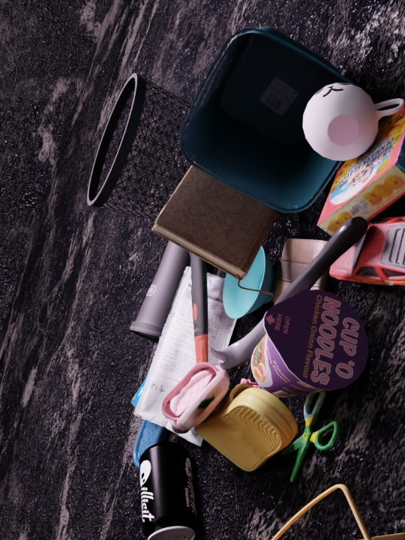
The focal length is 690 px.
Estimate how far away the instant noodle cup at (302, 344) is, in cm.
84.3
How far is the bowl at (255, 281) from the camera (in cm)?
104.4
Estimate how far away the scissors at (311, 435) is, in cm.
86.7
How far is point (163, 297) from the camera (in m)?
1.191
